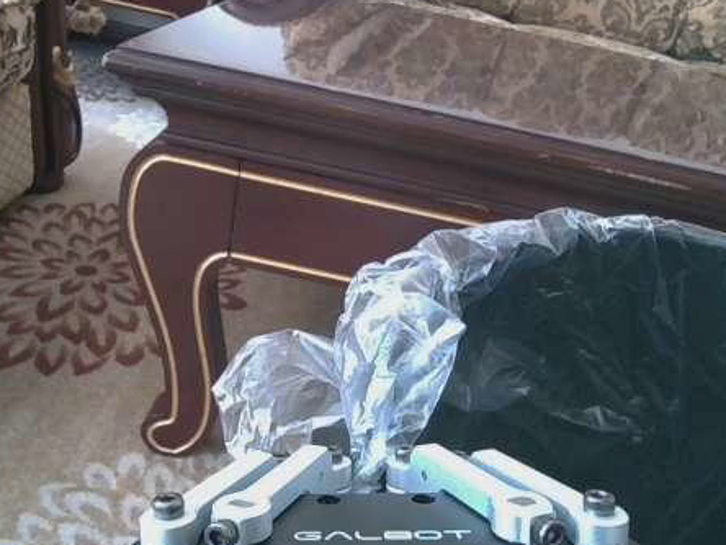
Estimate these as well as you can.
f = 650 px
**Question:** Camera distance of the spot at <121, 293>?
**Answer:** 109.1 cm.

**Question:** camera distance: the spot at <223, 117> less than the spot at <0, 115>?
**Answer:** Yes.

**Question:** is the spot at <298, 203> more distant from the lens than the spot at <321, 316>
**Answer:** No.

